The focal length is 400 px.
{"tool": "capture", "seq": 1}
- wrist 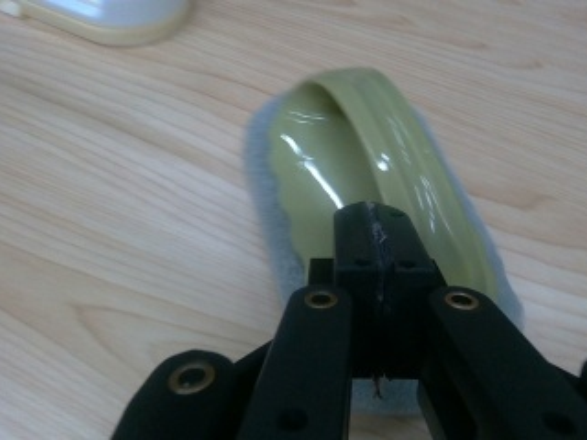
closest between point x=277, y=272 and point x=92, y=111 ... point x=277, y=272
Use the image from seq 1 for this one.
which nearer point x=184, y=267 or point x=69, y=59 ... point x=184, y=267
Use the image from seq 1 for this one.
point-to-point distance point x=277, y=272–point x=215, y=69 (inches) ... 4.8
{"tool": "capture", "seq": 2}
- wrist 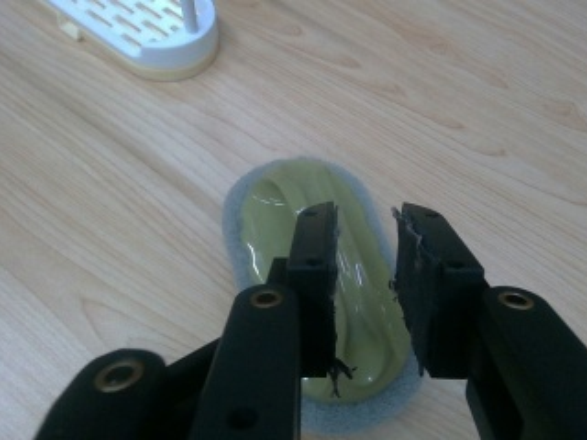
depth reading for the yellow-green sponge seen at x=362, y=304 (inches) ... 6.5
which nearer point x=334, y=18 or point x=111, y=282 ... point x=111, y=282
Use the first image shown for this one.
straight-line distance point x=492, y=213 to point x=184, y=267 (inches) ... 5.2
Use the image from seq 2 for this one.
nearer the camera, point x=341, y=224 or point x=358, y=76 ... point x=341, y=224
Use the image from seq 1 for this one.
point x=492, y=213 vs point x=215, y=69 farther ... point x=215, y=69
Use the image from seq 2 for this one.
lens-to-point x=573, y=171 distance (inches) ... 10.0
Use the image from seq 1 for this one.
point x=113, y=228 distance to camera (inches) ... 6.5
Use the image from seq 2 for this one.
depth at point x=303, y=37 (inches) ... 11.4
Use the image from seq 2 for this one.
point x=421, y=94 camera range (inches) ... 10.8
